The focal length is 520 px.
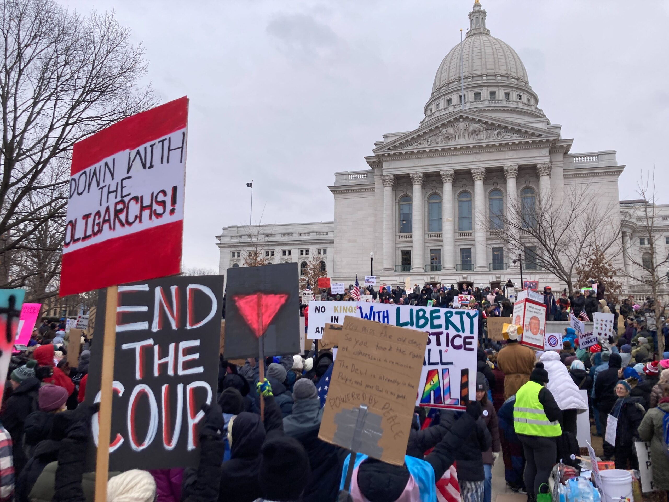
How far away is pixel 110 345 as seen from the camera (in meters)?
2.91

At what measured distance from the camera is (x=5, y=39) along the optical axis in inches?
530

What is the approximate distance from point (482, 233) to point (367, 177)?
12829 millimetres

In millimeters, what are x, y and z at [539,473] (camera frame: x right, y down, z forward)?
(2316, 2511, 5883)

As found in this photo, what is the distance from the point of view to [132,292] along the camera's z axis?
11.7ft

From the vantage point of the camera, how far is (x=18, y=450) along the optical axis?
5031mm

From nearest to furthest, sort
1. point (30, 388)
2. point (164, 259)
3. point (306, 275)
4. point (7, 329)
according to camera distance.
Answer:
point (164, 259) < point (7, 329) < point (30, 388) < point (306, 275)

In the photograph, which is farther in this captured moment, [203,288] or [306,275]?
[306,275]

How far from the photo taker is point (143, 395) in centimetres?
334

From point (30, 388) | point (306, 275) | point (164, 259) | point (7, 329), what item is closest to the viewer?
point (164, 259)

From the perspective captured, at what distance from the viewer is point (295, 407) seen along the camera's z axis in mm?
4613

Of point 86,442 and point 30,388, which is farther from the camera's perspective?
point 30,388

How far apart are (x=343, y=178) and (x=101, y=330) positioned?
5022 centimetres

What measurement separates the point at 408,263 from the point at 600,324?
38.2m

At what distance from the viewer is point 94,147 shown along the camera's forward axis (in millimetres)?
3477

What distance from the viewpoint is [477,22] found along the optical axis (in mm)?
76188

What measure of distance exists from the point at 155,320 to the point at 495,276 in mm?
43429

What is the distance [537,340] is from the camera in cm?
967

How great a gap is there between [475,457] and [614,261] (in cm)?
4334

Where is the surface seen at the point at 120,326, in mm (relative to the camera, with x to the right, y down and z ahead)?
(-1443, 509, 3506)

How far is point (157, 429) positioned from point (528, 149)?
4800 cm

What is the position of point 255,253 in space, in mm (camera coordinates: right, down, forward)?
(-6522, 184, 43250)
